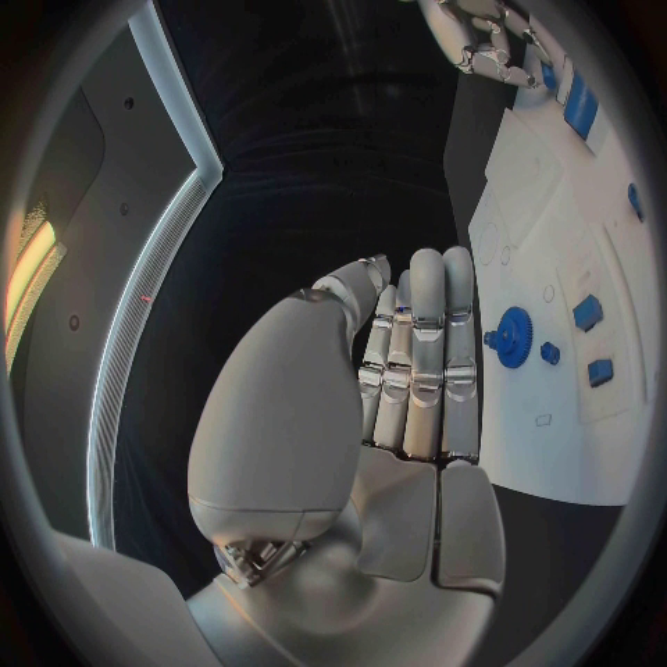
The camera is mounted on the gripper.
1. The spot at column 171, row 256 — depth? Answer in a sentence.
The camera is separated from the spot at column 171, row 256 by 102.3 cm.
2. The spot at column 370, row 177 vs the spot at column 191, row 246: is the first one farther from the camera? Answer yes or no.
no
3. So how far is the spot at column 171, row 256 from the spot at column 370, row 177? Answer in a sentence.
From the spot at column 171, row 256 to the spot at column 370, row 177 it is 139.8 cm.
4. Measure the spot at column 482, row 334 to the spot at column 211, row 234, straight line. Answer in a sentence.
The Euclidean distance from the spot at column 482, row 334 to the spot at column 211, row 234 measures 136.6 cm.
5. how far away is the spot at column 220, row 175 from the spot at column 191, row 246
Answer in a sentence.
The 3D distance between the spot at column 191, row 246 and the spot at column 220, row 175 comes to 68.9 cm.
